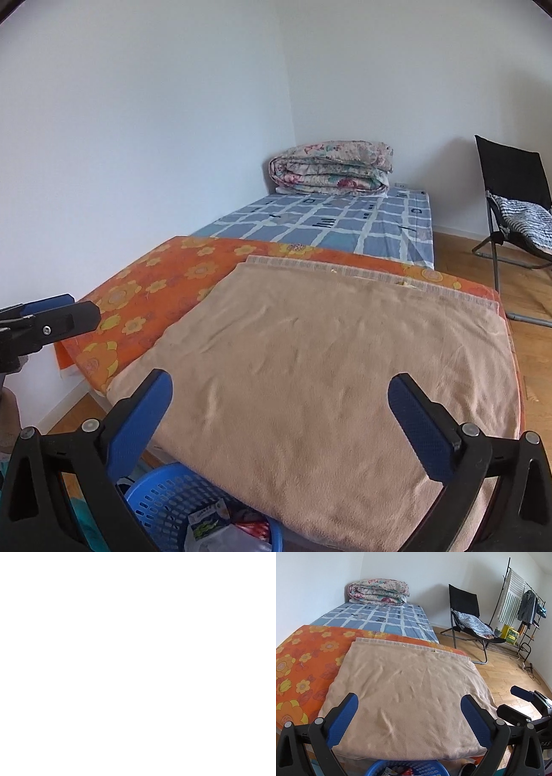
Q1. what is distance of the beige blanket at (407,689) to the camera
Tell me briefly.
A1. The beige blanket at (407,689) appears at a camera distance of 429 millimeters.

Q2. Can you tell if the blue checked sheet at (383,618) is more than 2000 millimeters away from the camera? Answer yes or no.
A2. no

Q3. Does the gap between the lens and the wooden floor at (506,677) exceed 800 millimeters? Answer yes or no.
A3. yes

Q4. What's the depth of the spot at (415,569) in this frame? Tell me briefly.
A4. From where the picture was taken, the spot at (415,569) is about 1495 millimeters away.

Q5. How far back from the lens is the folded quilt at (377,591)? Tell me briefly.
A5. Seen from the camera, the folded quilt at (377,591) lies at a depth of 1254 millimeters.

